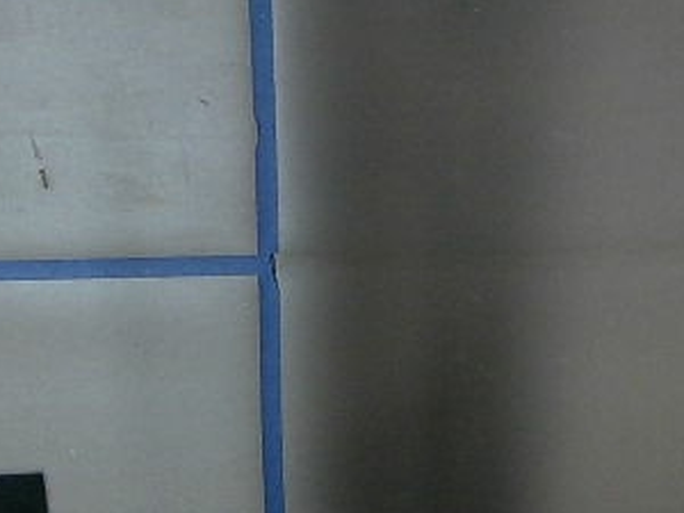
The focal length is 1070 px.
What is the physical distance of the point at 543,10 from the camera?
46.4cm

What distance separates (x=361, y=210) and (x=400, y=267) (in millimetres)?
34

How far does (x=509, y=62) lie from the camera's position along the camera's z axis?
18.60 inches

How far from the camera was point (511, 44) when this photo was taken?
0.47 meters

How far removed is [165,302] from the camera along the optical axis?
511 millimetres

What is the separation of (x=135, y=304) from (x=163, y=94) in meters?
0.10

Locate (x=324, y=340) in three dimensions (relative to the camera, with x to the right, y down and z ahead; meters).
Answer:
(-0.009, 0.040, 0.522)

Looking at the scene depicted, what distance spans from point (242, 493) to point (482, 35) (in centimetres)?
26.0

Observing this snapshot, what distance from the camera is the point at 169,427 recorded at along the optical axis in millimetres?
538

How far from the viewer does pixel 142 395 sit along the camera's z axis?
530 millimetres

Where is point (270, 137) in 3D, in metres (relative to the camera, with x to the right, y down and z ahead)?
(-0.033, -0.054, 0.481)

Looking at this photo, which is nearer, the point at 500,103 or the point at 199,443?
the point at 500,103

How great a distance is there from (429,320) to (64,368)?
0.588 feet

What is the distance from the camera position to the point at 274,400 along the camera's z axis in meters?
0.53

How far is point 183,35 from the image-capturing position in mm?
461

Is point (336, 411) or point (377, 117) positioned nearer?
point (377, 117)

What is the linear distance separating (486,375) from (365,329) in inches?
2.51

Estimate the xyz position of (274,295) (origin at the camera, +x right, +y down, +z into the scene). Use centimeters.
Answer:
(-3.2, 1.8, 51.1)

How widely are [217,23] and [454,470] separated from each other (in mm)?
254

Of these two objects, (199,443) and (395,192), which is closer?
(395,192)

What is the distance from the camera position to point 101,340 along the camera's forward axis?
0.52 metres
